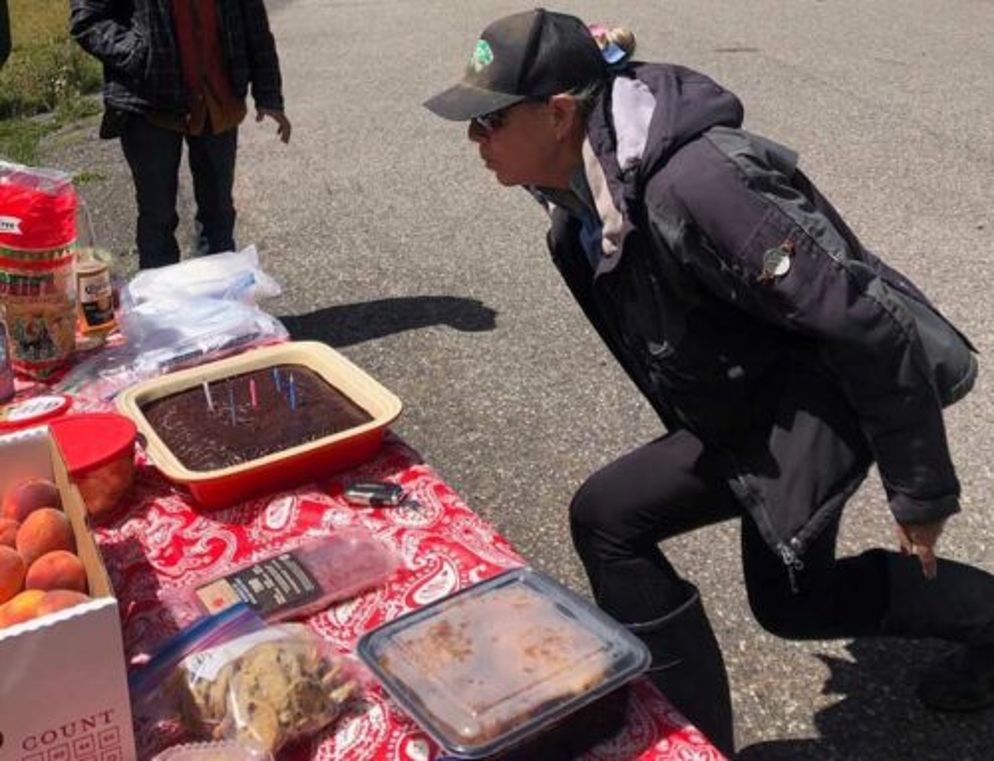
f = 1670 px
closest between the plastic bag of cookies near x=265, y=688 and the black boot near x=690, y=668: plastic bag of cookies
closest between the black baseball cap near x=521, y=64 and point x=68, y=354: black baseball cap near x=521, y=64
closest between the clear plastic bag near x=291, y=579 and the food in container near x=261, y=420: clear plastic bag
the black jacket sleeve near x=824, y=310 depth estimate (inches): 80.9
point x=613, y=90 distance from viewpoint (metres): 2.195
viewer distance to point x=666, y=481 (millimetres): 2356
